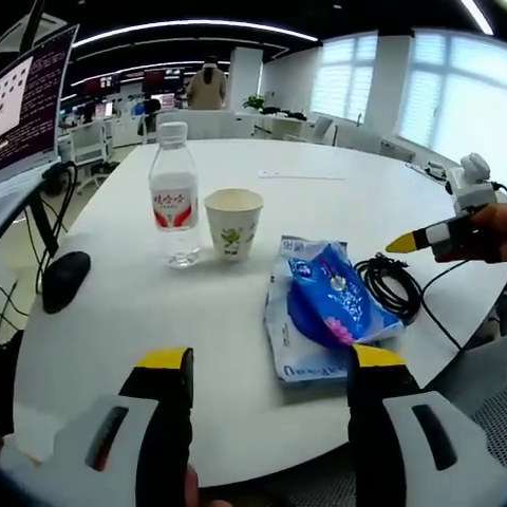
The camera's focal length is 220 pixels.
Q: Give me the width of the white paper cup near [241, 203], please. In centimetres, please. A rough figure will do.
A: 6 cm wide.
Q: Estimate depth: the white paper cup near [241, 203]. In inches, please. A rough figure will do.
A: Depth: 11 in.
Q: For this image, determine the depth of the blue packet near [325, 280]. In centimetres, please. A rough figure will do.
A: Approximately 24 cm.
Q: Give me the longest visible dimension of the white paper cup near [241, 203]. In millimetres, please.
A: Maybe 93 mm.
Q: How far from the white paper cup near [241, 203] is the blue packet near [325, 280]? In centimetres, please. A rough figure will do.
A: About 14 cm, straight-line.
